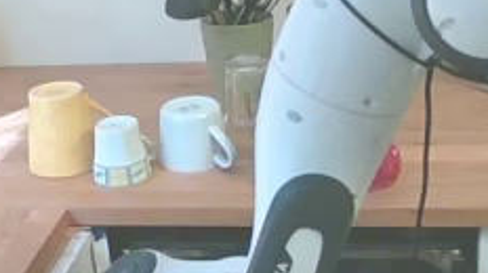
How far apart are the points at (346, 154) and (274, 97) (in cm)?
6.7
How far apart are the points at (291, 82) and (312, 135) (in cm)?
4.1
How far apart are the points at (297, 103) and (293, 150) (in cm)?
3.4
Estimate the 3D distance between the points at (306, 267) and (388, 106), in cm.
13.1
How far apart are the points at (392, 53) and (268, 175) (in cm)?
12.5
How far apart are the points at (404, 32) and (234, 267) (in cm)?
28.6
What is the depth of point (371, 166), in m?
0.615
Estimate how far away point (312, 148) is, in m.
0.598
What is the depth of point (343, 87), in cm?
58.1
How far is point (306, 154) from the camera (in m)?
0.599
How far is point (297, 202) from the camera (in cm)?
59.3
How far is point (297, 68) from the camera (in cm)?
59.5
